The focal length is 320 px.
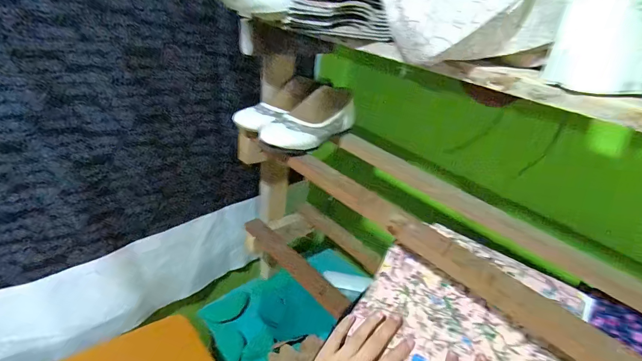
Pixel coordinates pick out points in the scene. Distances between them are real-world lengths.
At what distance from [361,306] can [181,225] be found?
0.498 m

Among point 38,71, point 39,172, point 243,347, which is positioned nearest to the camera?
point 38,71

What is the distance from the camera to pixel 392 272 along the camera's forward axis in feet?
1.546

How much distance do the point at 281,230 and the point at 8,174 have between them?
51.8 centimetres

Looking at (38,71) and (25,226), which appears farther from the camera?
(25,226)

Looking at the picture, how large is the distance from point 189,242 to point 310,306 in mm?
338

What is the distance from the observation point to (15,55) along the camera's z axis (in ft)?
1.437

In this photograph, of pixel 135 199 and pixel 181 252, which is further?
pixel 181 252

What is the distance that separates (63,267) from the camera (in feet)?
1.958

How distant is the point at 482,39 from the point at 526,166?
0.498 meters

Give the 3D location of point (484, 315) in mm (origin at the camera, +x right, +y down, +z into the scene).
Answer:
(217, 179, 424)

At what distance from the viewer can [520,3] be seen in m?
0.288

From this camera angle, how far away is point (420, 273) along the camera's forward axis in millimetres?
474

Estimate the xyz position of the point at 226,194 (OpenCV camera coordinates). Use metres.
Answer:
(-0.235, 0.036, 0.802)

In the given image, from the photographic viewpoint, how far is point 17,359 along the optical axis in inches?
25.33

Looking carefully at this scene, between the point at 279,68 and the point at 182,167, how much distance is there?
29.1 centimetres

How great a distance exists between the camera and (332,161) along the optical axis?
984 millimetres

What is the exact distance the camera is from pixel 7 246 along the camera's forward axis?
53.8 centimetres

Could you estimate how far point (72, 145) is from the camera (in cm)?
53.2

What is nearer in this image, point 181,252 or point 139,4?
point 139,4

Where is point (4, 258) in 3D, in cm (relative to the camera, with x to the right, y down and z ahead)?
(-52.9, 13.1, 54.4)

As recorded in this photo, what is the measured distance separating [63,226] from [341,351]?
0.524 m

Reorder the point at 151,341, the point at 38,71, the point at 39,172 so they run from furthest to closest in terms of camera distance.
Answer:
the point at 151,341 > the point at 39,172 > the point at 38,71
